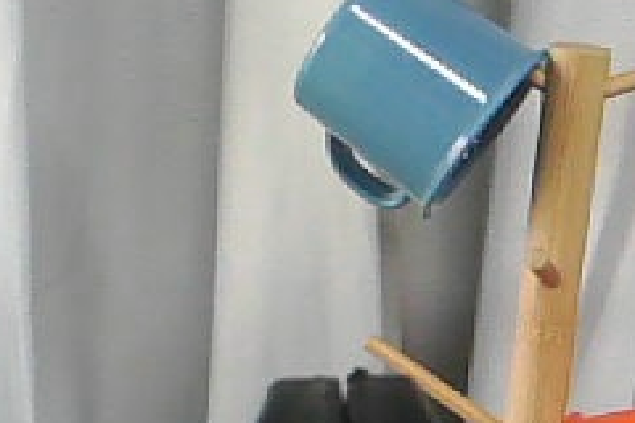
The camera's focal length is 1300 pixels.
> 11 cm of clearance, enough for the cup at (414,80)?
Yes
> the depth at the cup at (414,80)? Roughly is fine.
0.44 m
